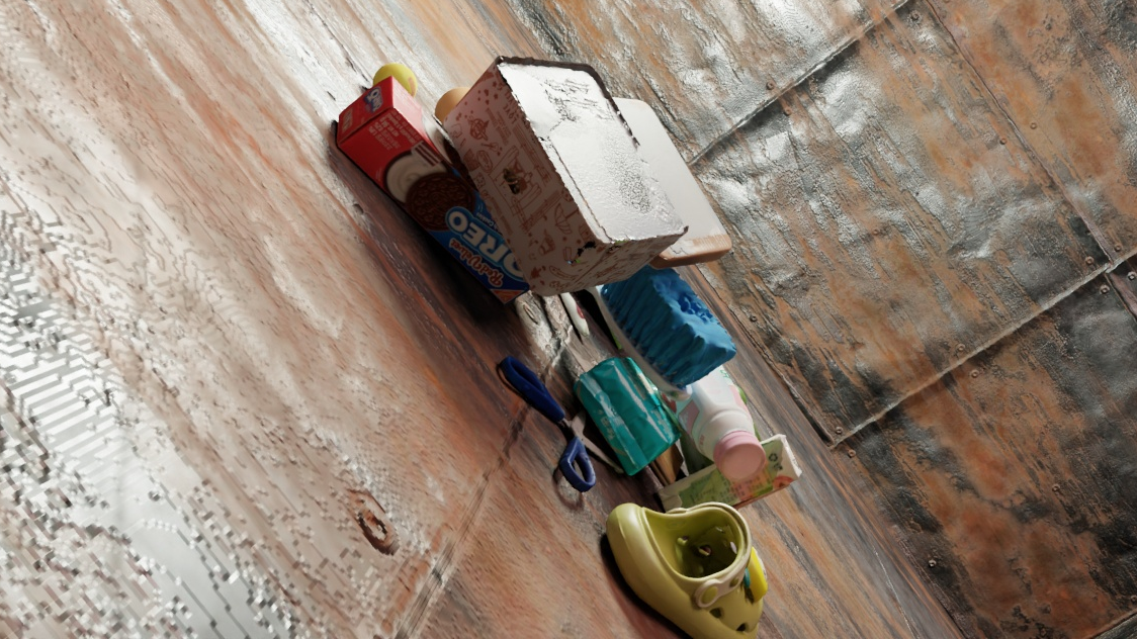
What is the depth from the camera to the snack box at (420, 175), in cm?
75.2
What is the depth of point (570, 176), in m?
0.751
